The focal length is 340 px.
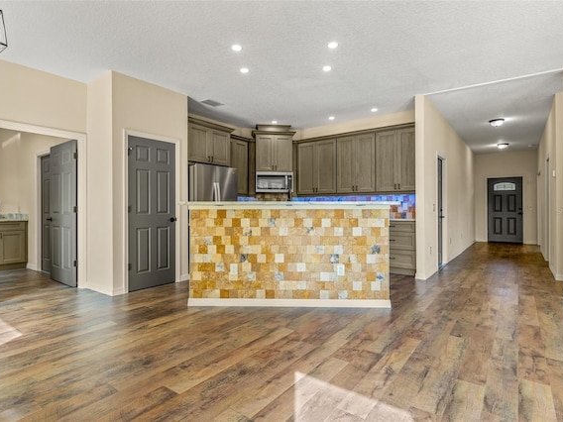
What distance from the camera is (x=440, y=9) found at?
284 centimetres

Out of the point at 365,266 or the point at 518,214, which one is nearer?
the point at 365,266

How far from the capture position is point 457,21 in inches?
119

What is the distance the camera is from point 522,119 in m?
6.36

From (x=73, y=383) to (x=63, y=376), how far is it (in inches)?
5.5

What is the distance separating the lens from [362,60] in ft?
12.6

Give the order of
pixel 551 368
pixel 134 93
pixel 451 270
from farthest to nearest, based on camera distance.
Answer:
pixel 451 270
pixel 134 93
pixel 551 368

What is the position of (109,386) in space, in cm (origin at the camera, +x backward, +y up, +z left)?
(-196, -103, 101)

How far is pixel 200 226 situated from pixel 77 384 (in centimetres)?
195

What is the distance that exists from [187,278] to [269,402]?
11.1 ft

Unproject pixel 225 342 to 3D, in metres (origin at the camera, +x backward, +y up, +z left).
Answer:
(-2.64, -1.03, 0.44)

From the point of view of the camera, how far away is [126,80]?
420 cm

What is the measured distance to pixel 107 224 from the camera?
417cm

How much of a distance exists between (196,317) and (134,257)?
158 cm

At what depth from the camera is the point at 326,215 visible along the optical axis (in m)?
3.65

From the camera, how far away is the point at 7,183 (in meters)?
6.03

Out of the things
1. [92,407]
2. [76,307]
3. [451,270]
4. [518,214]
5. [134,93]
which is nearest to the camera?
[92,407]

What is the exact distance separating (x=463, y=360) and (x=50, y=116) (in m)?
4.98

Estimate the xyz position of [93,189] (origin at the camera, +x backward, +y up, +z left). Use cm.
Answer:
(-438, 28, 245)

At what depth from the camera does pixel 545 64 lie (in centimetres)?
396

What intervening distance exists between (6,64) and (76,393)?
12.4ft

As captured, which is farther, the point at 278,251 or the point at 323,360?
the point at 278,251
